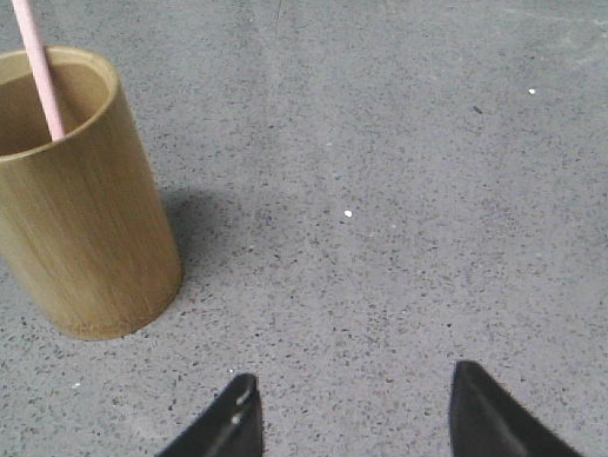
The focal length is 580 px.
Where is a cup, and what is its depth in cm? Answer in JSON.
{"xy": [71, 212], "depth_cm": 24.5}
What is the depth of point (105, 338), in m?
0.314
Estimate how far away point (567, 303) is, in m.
0.337
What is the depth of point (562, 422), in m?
0.289
